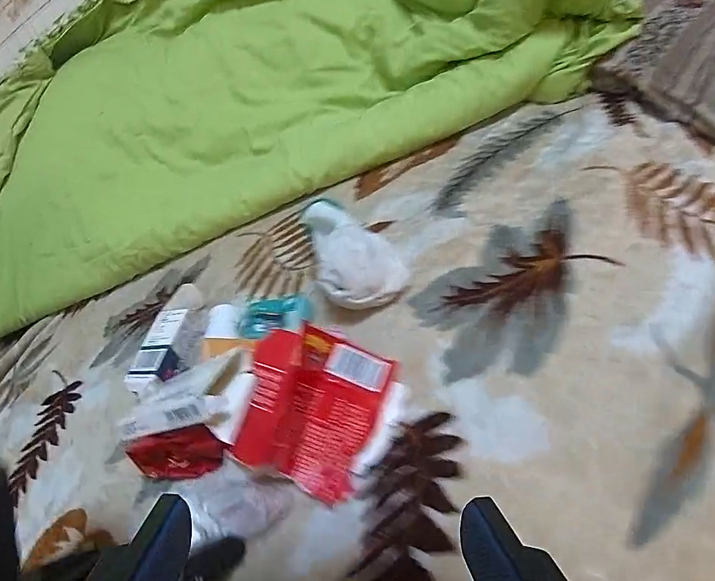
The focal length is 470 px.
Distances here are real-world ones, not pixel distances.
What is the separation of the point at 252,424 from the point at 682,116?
1.610 feet

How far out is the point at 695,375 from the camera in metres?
0.201

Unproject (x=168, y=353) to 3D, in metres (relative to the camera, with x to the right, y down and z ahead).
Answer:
(-0.149, 0.047, 0.344)

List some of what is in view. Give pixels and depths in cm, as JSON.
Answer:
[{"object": "red carton", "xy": [318, 410], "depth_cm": 24.4}]

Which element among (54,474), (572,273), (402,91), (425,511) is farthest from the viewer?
(402,91)

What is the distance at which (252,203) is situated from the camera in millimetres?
511

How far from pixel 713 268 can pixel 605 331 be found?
0.103m

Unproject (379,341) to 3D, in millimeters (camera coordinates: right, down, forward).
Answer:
(15, 34, 314)

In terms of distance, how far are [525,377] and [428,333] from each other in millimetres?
75

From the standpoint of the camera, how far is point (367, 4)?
55.3 cm

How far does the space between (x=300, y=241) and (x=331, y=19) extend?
0.343m

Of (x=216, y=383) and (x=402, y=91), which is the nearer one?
(x=216, y=383)

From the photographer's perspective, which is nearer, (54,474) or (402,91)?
(54,474)

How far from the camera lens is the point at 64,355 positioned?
47.5 cm

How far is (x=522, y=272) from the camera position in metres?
0.312

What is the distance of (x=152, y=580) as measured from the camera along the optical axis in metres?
0.074

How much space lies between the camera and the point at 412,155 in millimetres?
508

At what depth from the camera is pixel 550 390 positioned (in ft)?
0.769
